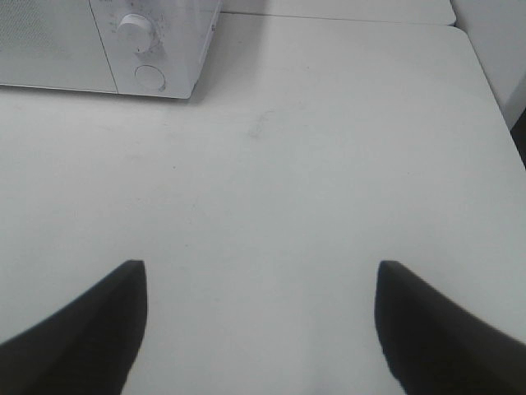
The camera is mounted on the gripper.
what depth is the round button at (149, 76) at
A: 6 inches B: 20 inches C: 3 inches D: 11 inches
B

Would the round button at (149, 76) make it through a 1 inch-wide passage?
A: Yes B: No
B

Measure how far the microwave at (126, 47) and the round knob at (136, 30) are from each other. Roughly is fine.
1 inch

